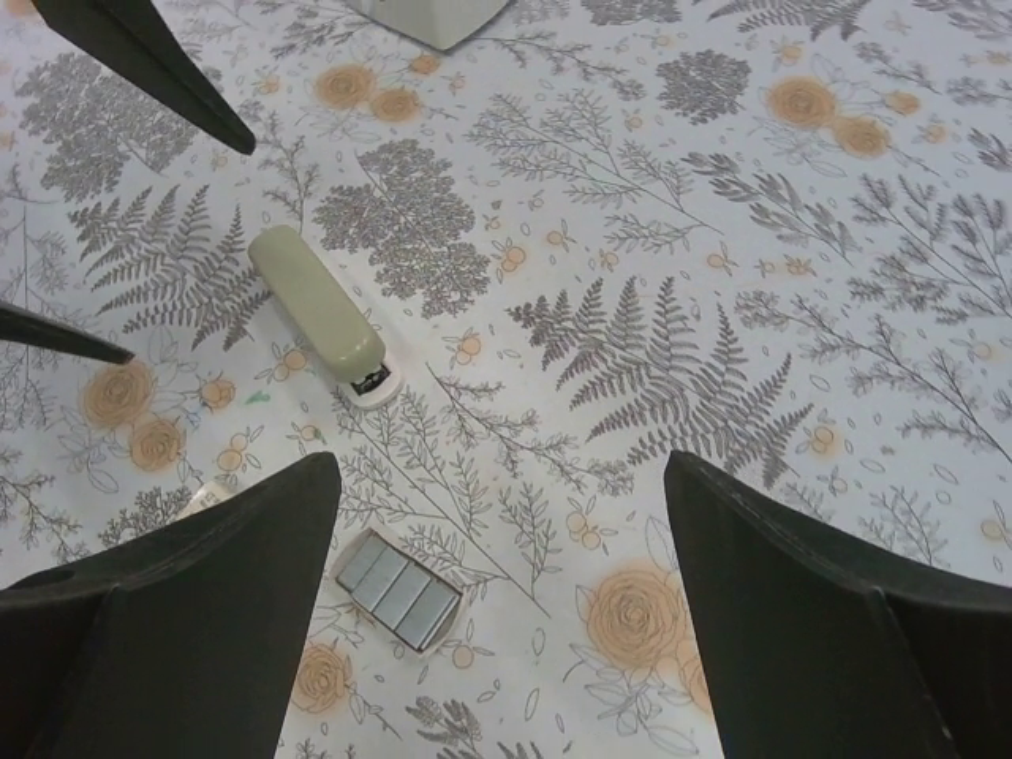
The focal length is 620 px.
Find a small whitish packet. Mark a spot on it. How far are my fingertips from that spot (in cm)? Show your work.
Where the fingertips would meet: at (500, 466), depth ≈ 14.9 cm
Small whitish packet: at (402, 593), depth ≈ 26.9 cm
Forward = object depth − fingertip depth = 26.9 − 14.9 = 12.0 cm
Right of the fingertips ≈ -4.4 cm
Down from the fingertips ≈ 7.1 cm
Distance = √(forward² + right² + down²) = √(12.0² + (-4.4)² + 7.1²) = 14.6 cm
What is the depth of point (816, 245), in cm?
33.2
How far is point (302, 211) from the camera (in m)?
0.369
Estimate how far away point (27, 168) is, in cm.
40.0
